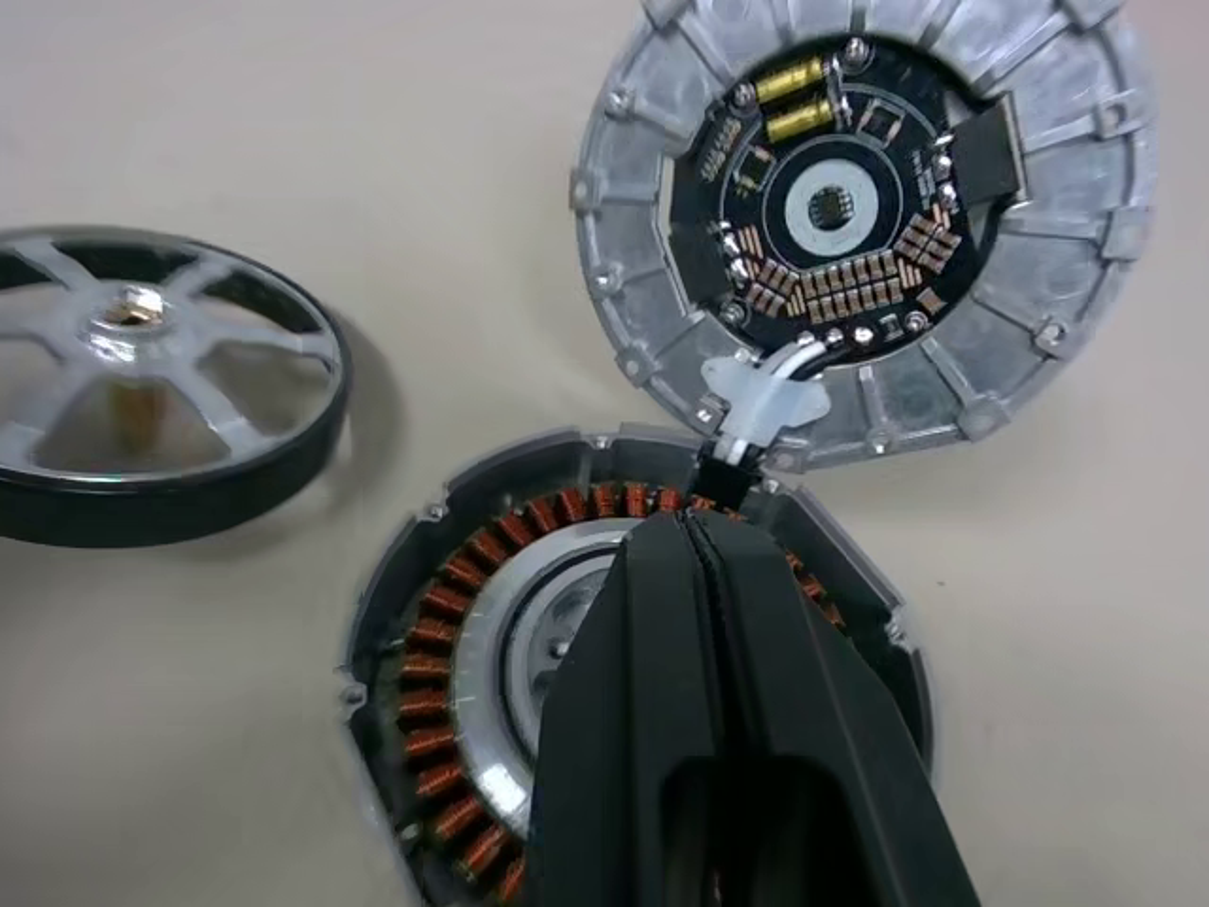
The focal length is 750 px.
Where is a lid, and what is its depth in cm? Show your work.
Location: (896, 206)
Edges: (578, 235), (1145, 235)
Span in the image = 1145 − 578 = 567 px
Actual span ≈ 9.2 cm
Distance = focal length × actual span ÷ span in the image = 750 × 9.2 ÷ 567 = 12.2 cm
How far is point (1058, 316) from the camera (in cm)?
12.0
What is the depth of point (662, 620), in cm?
7.1
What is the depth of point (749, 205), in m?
0.136
